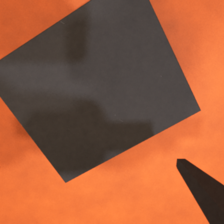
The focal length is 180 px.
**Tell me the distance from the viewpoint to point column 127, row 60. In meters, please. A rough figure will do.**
approx. 0.12 meters

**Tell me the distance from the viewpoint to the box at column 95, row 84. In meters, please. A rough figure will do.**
approx. 0.13 meters

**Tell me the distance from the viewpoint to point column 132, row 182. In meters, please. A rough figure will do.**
approx. 0.19 meters

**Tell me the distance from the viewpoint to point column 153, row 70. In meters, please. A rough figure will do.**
approx. 0.13 meters

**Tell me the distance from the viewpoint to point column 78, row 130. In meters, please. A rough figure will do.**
approx. 0.14 meters

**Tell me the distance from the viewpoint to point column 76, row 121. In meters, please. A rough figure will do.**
approx. 0.13 meters

